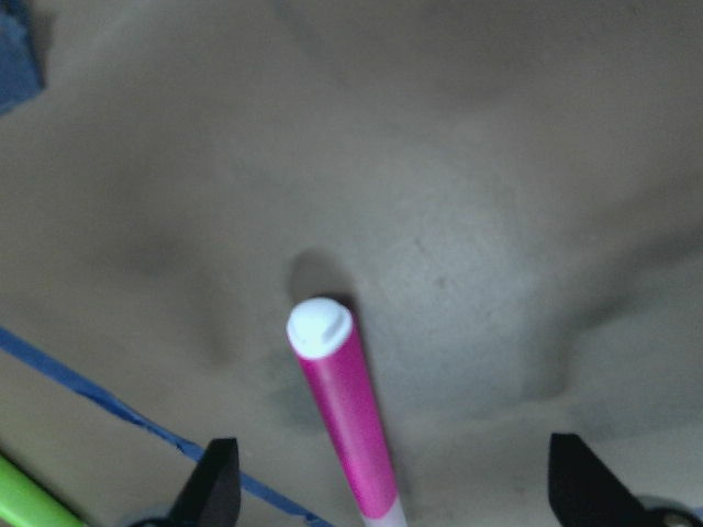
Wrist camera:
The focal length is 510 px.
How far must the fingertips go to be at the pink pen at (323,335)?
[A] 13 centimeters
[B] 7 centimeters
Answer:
[B]
